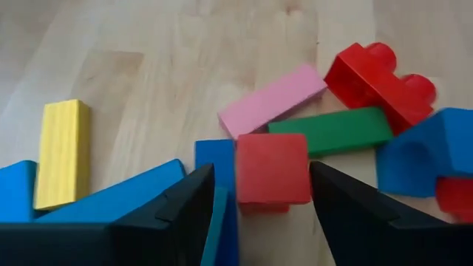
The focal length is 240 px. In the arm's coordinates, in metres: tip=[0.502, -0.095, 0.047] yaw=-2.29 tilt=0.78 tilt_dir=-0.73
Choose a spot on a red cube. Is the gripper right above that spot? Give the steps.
Red cube: pixel (273, 168)
Where the gripper would land: (260, 177)
Error right in the picture ≈ 0.004 m
Error up in the picture ≈ 0.000 m
Picture right, in the arm's axes = (cos(yaw), sin(yaw)) = (cos(-2.29), sin(-2.29)) = (-0.659, -0.752)
Picture up, in the arm's axes = (-sin(yaw), cos(yaw)) = (0.752, -0.659)
Move = error right * picture right + error up * picture up = 0.004 * (-0.659, -0.752) + 0.000 * (0.752, -0.659) = (-0.003, -0.003) m
Target = tip + move = (0.502, -0.095) + (-0.003, -0.003) = (0.499, -0.098) m
Length of the move = sqrt((-0.003)^2 + (-0.003)^2) = 0.004 m
Lined up (within 0.02 m)? 0.004 < 0.02, so yes
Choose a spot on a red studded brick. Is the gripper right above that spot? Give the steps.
Red studded brick: pixel (380, 81)
Where the gripper would land: (260, 177)
Error right in the picture ≈ 0.076 m
Error up in the picture ≈ 0.062 m
Picture right, in the arm's axes = (cos(yaw), sin(yaw)) = (cos(-2.29), sin(-2.29)) = (-0.659, -0.752)
Picture up, in the arm's axes = (-sin(yaw), cos(yaw)) = (0.752, -0.659)
Move = error right * picture right + error up * picture up = 0.076 * (-0.659, -0.752) + 0.062 * (0.752, -0.659) = (-0.003, -0.098) m
Target = tip + move = (0.502, -0.095) + (-0.003, -0.098) = (0.499, -0.193) m
Length of the move = sqrt((-0.003)^2 + (-0.098)^2) = 0.098 m
Lined up (within 0.02 m)? 0.098 >= 0.02, so no
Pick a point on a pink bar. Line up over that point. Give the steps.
Pink bar: pixel (273, 100)
Where the gripper would land: (260, 177)
Error right in the picture ≈ 0.014 m
Error up in the picture ≈ 0.061 m
Picture right, in the arm's axes = (cos(yaw), sin(yaw)) = (cos(-2.29), sin(-2.29)) = (-0.659, -0.752)
Picture up, in the arm's axes = (-sin(yaw), cos(yaw)) = (0.752, -0.659)
Move = error right * picture right + error up * picture up = 0.014 * (-0.659, -0.752) + 0.061 * (0.752, -0.659) = (0.037, -0.051) m
Target = tip + move = (0.502, -0.095) + (0.037, -0.051) = (0.539, -0.146) m
Length of the move = sqrt(0.037^2 + (-0.051)^2) = 0.063 m
Lined up before moving (within 0.02 m)? 0.063 >= 0.02, so no
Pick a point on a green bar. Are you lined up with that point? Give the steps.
Green bar: pixel (332, 131)
Where the gripper would land: (260, 177)
Error right in the picture ≈ 0.050 m
Error up in the picture ≈ 0.036 m
Picture right, in the arm's axes = (cos(yaw), sin(yaw)) = (cos(-2.29), sin(-2.29)) = (-0.659, -0.752)
Picture up, in the arm's axes = (-sin(yaw), cos(yaw)) = (0.752, -0.659)
Move = error right * picture right + error up * picture up = 0.050 * (-0.659, -0.752) + 0.036 * (0.752, -0.659) = (-0.006, -0.061) m
Target = tip + move = (0.502, -0.095) + (-0.006, -0.061) = (0.496, -0.156) m
Length of the move = sqrt((-0.006)^2 + (-0.061)^2) = 0.061 m
Lined up (within 0.02 m)? 0.061 >= 0.02, so no
